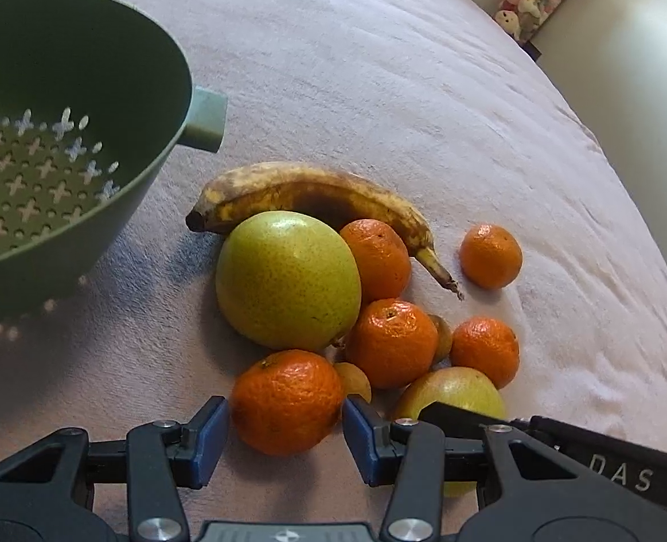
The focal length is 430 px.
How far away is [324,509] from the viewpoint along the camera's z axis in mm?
168

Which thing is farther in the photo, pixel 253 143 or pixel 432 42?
pixel 432 42

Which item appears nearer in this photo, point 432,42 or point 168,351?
point 168,351

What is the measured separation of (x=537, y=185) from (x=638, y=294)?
9.45 inches

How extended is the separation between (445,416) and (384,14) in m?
0.663

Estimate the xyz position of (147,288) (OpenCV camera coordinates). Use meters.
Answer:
(-0.088, 0.007, 0.189)

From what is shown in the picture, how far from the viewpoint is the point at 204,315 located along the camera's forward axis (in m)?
0.196

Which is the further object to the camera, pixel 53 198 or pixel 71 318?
pixel 53 198

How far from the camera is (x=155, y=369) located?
0.559ft

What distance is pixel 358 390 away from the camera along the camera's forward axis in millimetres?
189

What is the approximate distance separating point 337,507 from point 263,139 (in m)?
0.231

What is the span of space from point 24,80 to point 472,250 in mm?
310

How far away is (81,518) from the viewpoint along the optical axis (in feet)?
0.171

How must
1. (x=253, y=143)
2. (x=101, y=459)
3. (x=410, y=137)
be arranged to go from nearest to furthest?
(x=101, y=459), (x=253, y=143), (x=410, y=137)

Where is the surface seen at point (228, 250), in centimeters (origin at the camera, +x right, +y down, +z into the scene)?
(-4.5, -0.9, 18.1)

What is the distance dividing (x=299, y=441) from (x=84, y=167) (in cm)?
18.0

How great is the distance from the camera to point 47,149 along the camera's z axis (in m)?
0.197

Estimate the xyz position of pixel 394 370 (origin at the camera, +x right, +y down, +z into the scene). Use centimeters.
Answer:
(3.0, 4.7, 20.0)

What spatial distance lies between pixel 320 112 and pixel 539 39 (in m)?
2.455

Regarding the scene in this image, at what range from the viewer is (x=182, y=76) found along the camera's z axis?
168 mm

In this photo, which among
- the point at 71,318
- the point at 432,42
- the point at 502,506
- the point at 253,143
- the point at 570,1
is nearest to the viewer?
the point at 502,506

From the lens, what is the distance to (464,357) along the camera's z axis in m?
0.232

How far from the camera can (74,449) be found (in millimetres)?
76
